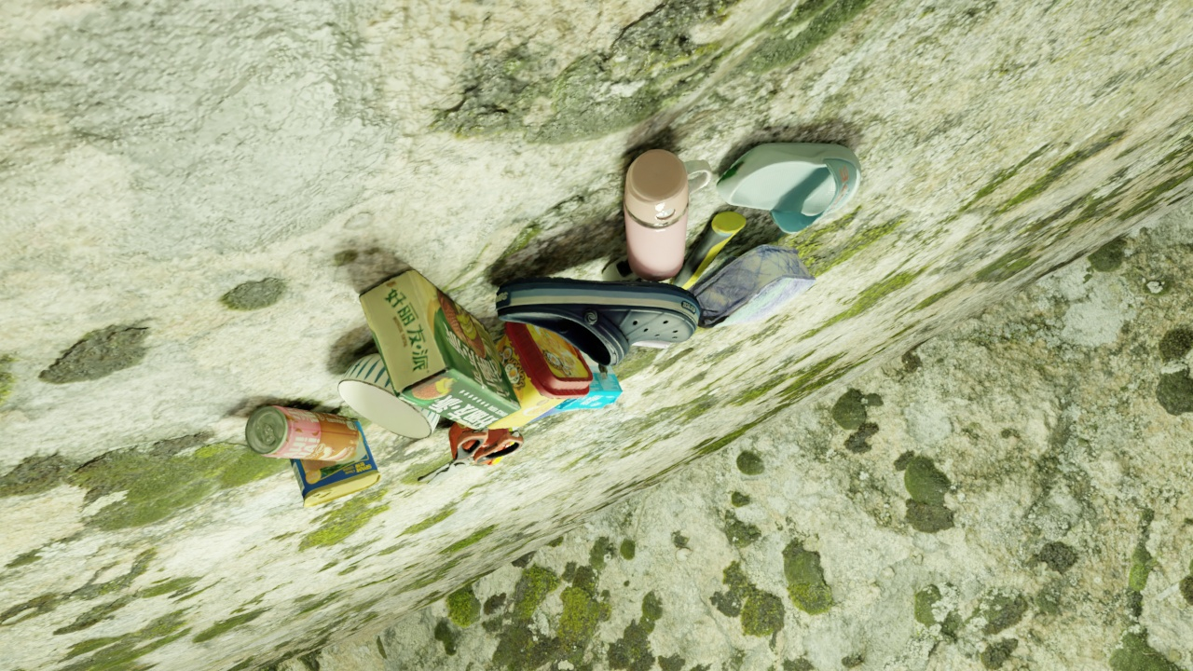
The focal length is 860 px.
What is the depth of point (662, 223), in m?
0.851
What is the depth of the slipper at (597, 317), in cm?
96.5
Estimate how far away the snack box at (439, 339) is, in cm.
91.0
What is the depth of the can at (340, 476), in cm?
110.9
